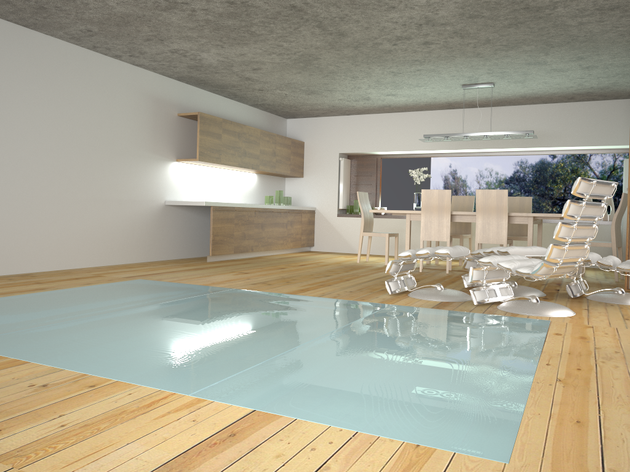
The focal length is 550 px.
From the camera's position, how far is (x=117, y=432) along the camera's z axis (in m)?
1.64

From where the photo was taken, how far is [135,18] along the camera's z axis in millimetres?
5058

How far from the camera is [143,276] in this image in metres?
5.46

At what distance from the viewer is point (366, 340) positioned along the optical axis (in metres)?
2.94

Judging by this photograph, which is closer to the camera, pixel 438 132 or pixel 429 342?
pixel 429 342

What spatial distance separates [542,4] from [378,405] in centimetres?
388

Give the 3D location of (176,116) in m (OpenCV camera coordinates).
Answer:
(-1.89, -1.41, 7.45)

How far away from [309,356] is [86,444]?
120cm

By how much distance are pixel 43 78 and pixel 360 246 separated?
4437mm

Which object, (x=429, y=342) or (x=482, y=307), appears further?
(x=482, y=307)

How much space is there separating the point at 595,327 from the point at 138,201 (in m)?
5.32

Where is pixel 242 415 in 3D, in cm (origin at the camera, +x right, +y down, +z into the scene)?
(-24, 65, 181)

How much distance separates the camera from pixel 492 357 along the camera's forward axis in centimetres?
266

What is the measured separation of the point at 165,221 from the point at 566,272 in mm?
5082

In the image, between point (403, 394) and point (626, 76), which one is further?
point (626, 76)

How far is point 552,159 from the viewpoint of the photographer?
863 centimetres

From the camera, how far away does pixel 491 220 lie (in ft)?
20.8

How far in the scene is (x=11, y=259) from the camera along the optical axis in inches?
210

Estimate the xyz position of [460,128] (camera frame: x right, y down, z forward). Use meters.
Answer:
(2.36, -1.48, 8.84)

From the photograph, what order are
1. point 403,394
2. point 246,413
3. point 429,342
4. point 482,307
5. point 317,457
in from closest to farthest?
point 317,457, point 246,413, point 403,394, point 429,342, point 482,307

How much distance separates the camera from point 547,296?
4845 mm

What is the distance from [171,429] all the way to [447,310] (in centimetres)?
268

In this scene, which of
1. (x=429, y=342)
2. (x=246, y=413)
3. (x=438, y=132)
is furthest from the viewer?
(x=438, y=132)
